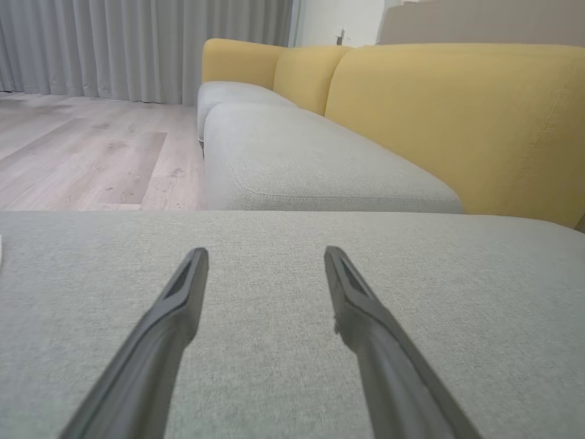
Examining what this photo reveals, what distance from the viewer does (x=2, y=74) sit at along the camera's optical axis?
106.41 inches

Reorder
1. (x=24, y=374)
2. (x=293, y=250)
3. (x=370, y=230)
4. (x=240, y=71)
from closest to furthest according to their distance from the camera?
(x=24, y=374), (x=293, y=250), (x=370, y=230), (x=240, y=71)

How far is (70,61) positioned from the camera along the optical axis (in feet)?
9.348

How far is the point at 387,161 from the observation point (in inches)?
31.33

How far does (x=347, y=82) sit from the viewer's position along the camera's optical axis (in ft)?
4.644

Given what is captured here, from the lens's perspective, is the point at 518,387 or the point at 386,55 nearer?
the point at 518,387

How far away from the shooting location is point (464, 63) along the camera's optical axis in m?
0.836

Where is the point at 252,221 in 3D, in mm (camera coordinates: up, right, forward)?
(-2, -51, 374)

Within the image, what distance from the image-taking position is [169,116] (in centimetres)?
266.0

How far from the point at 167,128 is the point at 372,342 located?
253.2 cm

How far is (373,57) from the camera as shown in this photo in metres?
1.252

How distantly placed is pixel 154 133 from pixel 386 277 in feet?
7.153

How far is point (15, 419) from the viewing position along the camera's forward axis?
13.0cm

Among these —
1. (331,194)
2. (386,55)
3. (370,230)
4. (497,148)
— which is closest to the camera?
(370,230)

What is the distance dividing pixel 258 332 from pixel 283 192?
0.397 meters

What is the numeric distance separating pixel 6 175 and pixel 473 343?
1.702 metres

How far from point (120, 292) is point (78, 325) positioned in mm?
38

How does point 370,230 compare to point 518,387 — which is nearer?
point 518,387

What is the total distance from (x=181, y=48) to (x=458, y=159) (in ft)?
10.680

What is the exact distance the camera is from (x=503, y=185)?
71.4cm

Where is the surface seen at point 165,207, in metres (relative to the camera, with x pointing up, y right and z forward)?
(0.049, -0.497, 1.129)

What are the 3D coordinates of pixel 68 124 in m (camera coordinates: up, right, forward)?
(0.687, -1.607, 1.999)

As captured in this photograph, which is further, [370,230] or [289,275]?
[370,230]
